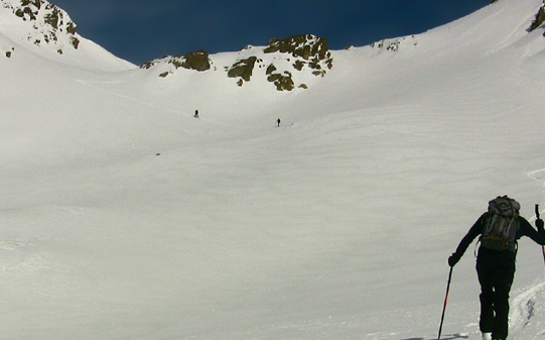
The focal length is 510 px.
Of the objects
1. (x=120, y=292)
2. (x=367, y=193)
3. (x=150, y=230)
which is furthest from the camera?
(x=367, y=193)

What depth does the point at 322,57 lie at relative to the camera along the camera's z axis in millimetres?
75756

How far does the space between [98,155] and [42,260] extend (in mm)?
27642

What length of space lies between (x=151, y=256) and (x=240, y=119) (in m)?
41.8

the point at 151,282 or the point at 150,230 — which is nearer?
the point at 151,282

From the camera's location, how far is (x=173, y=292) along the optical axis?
15.1 m

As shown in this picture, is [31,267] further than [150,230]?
No

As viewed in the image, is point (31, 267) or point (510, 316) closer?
point (510, 316)

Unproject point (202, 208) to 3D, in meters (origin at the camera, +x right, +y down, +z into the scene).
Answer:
(-3.34, 1.81, 24.41)

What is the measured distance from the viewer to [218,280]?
52.8ft

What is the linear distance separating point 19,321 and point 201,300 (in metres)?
4.65

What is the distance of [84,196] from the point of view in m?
28.7

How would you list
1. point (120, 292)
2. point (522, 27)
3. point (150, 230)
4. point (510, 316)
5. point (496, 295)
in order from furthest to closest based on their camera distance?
point (522, 27) > point (150, 230) > point (120, 292) > point (510, 316) > point (496, 295)

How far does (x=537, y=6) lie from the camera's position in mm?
67234

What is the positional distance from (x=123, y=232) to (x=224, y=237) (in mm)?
4136

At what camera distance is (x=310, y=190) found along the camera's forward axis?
26.2 m

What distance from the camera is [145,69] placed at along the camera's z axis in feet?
239

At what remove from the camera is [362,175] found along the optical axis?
91.4 ft

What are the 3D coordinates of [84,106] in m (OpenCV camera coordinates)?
(-20.50, -6.92, 54.54)

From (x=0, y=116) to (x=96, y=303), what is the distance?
4195cm

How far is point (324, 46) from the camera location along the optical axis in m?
76.8

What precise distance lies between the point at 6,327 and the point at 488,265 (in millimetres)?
11436

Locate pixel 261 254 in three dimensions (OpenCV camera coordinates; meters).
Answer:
(-0.42, 3.07, 18.79)
